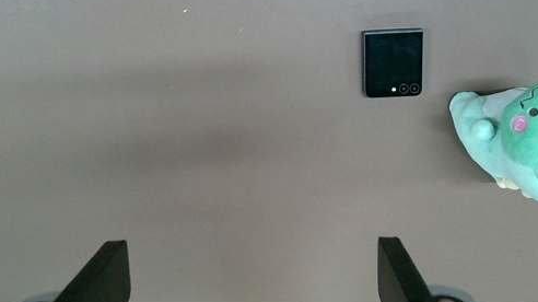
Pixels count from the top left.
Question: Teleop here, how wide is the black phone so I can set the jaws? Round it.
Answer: approximately 3 inches

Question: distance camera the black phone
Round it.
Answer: approximately 20 inches

